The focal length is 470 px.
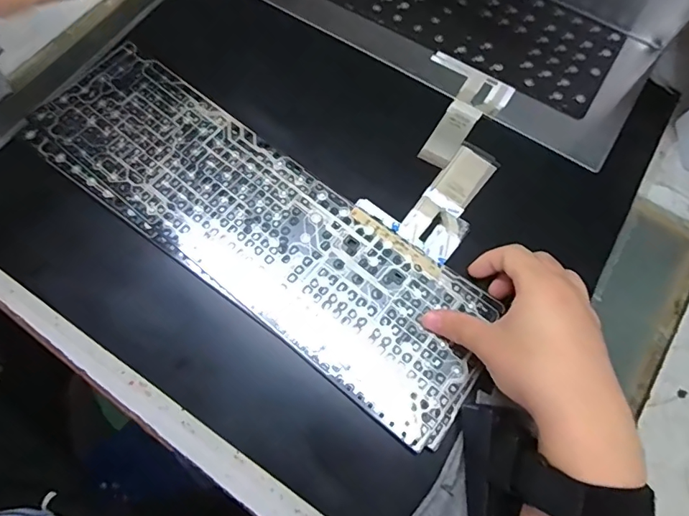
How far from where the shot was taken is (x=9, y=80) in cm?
42.6

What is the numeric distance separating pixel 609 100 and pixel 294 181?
0.306 metres

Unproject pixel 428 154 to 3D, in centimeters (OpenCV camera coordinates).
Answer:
(7.3, -9.1, 42.1)

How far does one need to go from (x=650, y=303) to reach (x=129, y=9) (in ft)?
1.803

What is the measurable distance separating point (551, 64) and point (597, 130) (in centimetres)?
8.1

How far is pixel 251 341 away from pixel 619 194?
33.3cm

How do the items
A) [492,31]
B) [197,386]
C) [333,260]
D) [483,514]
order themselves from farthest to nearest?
1. [492,31]
2. [333,260]
3. [197,386]
4. [483,514]

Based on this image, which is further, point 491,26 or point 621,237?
point 491,26

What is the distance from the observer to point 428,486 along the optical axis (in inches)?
12.52

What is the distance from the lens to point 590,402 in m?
0.269

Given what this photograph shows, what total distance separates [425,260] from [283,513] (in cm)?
20.8

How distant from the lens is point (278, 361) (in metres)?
0.346

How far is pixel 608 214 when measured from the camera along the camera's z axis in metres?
0.410

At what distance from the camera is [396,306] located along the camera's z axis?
365 millimetres

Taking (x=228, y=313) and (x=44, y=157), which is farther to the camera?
(x=44, y=157)

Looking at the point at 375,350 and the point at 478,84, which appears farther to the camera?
the point at 478,84

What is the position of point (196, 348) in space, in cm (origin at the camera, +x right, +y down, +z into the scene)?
(-10.8, 6.6, 34.1)

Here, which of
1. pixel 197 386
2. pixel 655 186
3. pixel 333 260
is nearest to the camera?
pixel 197 386

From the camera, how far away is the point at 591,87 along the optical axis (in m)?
0.460

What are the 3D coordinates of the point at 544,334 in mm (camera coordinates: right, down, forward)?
(120, 46, 291)

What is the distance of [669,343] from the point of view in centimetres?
37.7

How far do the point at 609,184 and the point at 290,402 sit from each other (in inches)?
12.80

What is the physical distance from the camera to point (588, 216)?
408 mm
